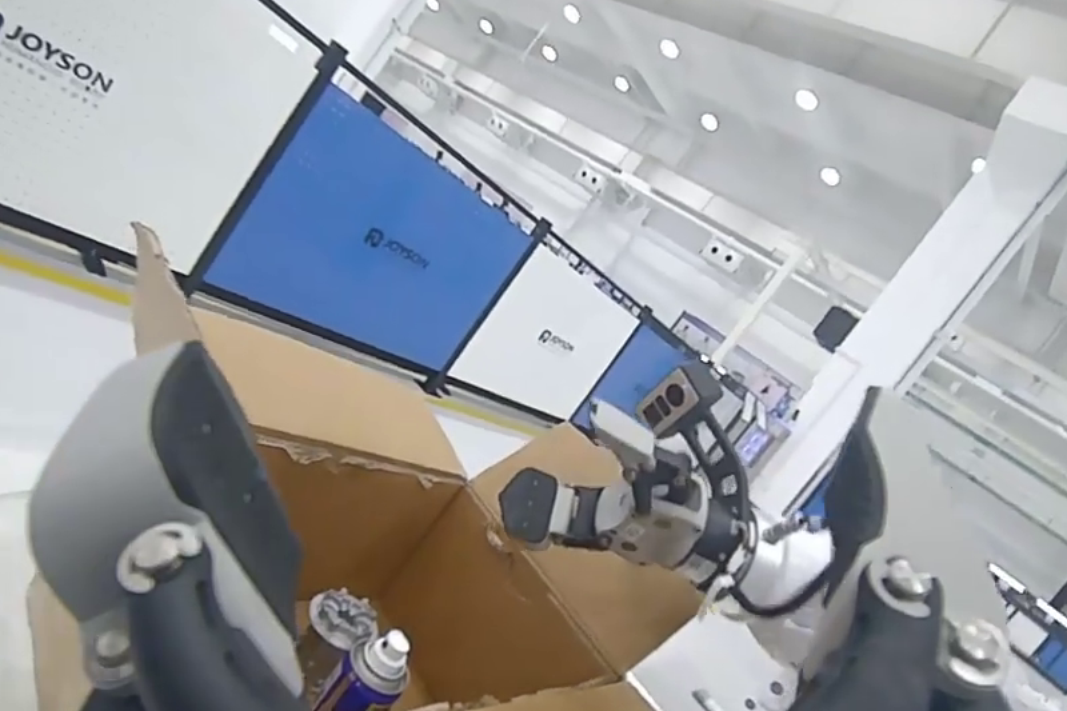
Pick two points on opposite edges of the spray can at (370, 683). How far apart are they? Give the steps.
Physical size ~ 4.1 cm
Endpoints: (341, 665), (396, 699)
Apparent size = sqrt((396 - 341)**2 + (699 - 665)**2) = 65 px
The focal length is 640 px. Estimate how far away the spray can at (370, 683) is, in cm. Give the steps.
Depth = focal length * physical size / apparent size = 640 * 4.1 / 65 = 40.4 cm
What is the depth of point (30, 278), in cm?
192.0
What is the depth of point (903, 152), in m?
6.657
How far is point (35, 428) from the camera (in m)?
1.423
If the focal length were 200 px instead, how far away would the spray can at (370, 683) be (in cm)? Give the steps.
Depth = focal length * physical size / apparent size = 200 * 4.1 / 65 = 12.6 cm
